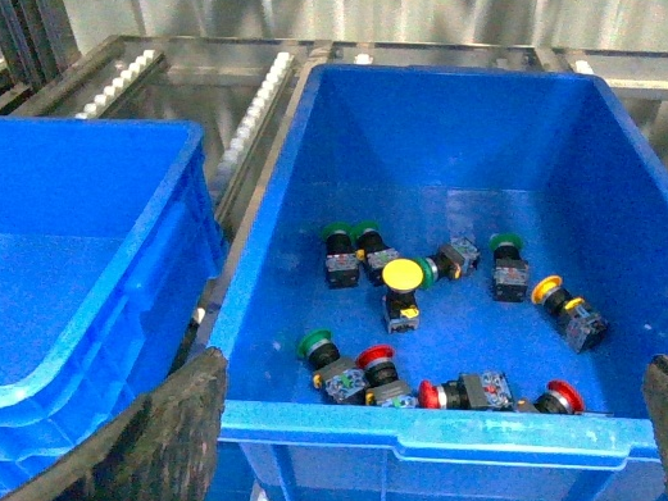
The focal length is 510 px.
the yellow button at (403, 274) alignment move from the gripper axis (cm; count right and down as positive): 1, 23
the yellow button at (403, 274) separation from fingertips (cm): 45
